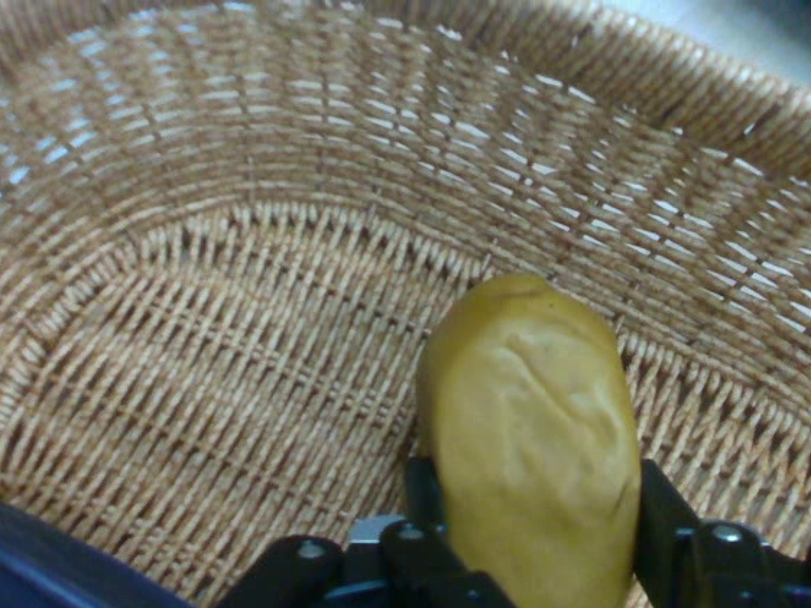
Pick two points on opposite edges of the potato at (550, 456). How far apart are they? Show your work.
Real size ≈ 4.0 cm
Edge pixels: (433, 465), (639, 450)
Size in the image = √((639 − 433)² + (465 − 450)²) = 207 px
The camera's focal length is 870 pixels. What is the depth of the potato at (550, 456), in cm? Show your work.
Distance from the camera = focal length × real size ÷ size in the image = 870 × 4.0 ÷ 207 = 16.8 cm
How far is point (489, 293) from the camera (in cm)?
19.8
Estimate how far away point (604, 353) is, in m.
0.18
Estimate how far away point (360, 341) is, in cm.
25.9
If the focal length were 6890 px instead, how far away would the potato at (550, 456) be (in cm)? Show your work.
Distance from the camera = focal length × real size ÷ size in the image = 6890 × 4.0 ÷ 207 = 133.1 cm
